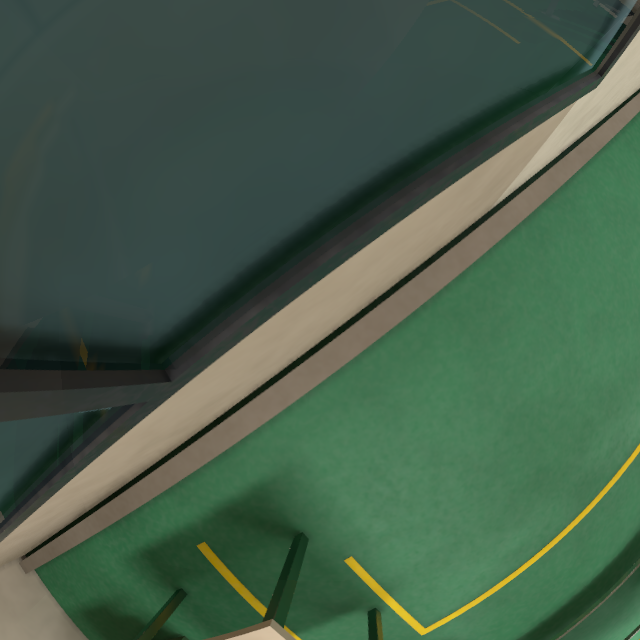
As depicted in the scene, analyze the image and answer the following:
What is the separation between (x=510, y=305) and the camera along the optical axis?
61.38 inches

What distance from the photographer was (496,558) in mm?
1377

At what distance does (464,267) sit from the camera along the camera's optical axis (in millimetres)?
1490

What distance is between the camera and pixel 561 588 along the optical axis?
4.158 feet

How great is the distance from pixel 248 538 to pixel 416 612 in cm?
111.8

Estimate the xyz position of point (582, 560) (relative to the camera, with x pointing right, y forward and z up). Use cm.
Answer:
(173.3, 128.1, -158.8)

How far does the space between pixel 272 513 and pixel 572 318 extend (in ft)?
6.491

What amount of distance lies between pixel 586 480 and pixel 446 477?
97.0 centimetres

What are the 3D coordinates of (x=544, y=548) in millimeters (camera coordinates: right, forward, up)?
(1352, 1339, -1376)

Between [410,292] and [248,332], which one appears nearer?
[248,332]

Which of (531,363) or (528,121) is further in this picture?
(531,363)

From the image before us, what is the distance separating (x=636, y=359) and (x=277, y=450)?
2.272m

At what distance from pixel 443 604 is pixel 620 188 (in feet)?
9.851

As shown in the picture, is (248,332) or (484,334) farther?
(484,334)

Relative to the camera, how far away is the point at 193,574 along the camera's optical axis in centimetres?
152.8

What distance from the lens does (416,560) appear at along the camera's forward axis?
56.40 inches

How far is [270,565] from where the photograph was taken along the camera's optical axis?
150.3cm

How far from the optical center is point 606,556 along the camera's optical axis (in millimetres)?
1251

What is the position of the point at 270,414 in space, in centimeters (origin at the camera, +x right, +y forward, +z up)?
(-23.1, 149.4, -44.0)

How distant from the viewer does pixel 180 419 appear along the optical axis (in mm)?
1003

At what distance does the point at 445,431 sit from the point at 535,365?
61.0cm
